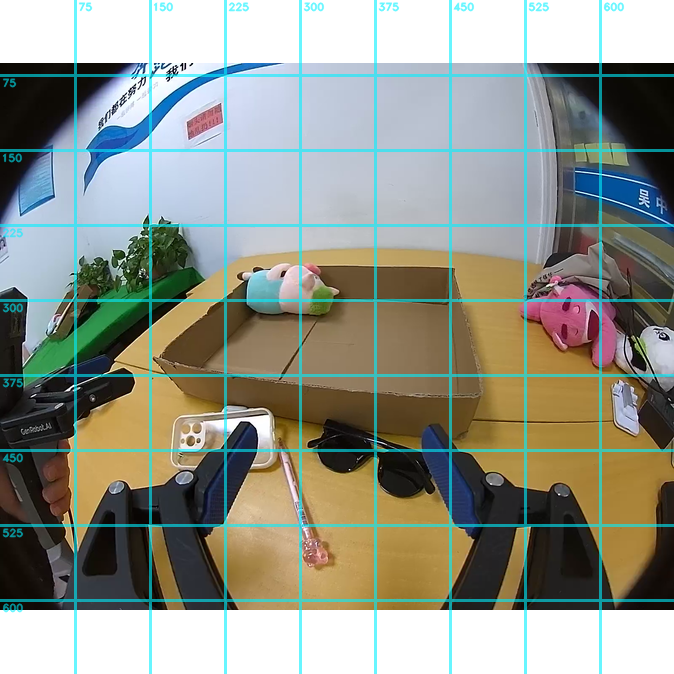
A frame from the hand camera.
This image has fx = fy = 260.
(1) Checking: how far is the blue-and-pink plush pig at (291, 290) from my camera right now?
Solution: 47.2 cm
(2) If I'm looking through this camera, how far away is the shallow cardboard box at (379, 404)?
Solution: 24.6 cm
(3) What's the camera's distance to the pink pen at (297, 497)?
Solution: 22.8 cm
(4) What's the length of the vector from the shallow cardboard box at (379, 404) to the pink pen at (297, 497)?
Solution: 12.5 cm
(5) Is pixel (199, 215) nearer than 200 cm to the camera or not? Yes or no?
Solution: Yes
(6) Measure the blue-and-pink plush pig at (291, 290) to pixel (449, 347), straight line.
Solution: 30.0 cm
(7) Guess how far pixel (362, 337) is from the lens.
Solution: 44.3 cm
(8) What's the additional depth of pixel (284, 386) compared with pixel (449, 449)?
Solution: 17.5 cm
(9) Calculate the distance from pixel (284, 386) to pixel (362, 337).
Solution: 21.3 cm
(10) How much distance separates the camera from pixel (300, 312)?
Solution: 49.8 cm
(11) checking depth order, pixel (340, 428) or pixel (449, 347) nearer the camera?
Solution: Pixel (340, 428)
